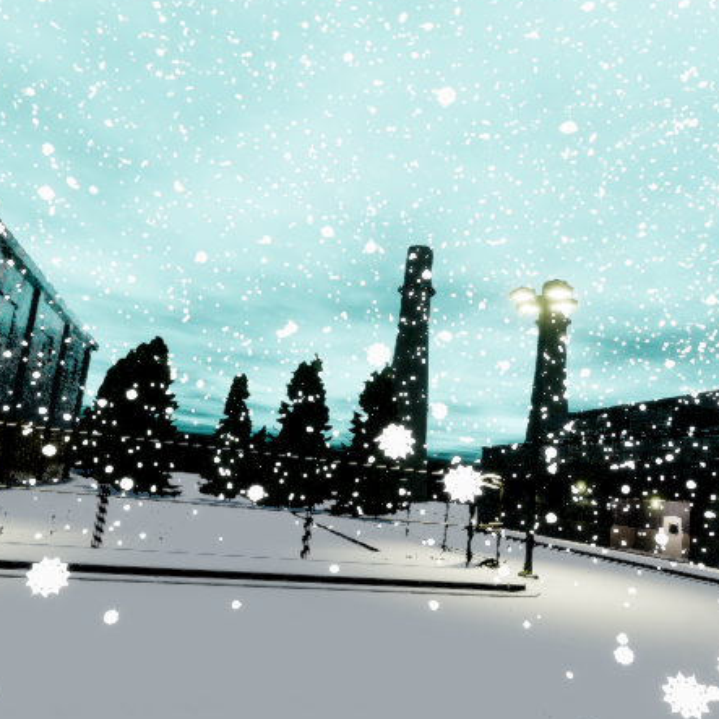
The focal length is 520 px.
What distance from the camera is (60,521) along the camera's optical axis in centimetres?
1929

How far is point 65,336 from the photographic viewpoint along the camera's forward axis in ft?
167

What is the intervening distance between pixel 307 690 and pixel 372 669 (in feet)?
4.30

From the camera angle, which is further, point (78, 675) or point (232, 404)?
point (232, 404)

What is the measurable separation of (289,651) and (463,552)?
55.4 ft

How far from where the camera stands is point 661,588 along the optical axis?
59.1 ft

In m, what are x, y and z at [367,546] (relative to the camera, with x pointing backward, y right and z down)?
(-20.34, 0.34, 7.70)

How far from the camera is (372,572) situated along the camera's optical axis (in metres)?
13.7

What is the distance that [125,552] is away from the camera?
13.0m

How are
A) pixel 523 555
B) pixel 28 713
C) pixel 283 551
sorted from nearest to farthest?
pixel 28 713
pixel 283 551
pixel 523 555

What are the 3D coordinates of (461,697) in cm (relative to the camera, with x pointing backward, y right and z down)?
(-619, 132, 436)

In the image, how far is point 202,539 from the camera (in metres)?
18.1

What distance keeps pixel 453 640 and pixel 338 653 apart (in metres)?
2.46

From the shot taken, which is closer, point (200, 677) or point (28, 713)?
point (28, 713)

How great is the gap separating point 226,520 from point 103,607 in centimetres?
1887

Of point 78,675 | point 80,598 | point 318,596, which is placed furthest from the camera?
point 318,596

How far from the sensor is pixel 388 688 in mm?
6218

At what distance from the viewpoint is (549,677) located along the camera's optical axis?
7228mm

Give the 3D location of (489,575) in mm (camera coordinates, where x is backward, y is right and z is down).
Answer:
(-15240, 4001, 6722)

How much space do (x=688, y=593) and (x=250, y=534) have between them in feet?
55.0

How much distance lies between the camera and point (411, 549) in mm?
20312

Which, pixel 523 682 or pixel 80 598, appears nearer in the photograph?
pixel 523 682

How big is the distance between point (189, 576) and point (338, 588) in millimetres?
3521
